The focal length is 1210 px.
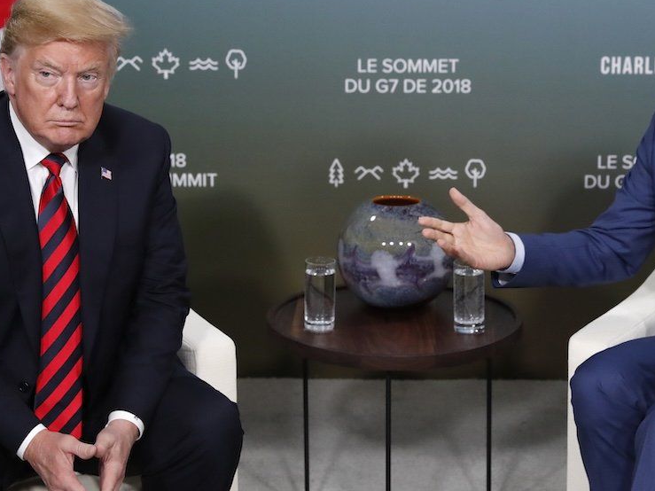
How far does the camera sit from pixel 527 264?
2545 millimetres

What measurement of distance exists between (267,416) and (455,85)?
44.9 inches

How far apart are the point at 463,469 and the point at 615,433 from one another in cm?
100

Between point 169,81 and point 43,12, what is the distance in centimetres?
138

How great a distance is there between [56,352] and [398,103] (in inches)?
61.9

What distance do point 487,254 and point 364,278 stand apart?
1.30 ft

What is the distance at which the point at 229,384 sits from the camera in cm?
249

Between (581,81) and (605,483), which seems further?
(581,81)

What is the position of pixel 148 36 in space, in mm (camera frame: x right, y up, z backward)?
(-526, 614, -3566)

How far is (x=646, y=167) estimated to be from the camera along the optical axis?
2608 mm

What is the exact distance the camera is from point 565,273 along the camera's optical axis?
2.58 metres

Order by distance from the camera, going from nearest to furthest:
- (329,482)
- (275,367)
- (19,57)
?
(19,57), (329,482), (275,367)

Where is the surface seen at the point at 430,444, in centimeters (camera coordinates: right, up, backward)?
(29, -57, -344)

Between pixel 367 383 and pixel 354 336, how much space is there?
118 cm

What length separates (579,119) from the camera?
3.57 metres

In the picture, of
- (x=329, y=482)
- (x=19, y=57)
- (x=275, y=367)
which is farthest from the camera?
(x=275, y=367)

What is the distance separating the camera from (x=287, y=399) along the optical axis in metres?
3.77

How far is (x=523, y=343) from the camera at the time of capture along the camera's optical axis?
3.82 m

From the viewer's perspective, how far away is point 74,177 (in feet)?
7.86

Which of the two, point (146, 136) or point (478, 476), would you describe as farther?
point (478, 476)

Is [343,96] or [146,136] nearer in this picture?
[146,136]

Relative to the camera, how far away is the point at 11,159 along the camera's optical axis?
2.32 metres

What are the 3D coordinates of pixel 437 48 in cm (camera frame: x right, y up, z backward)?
(32, 58, -353)
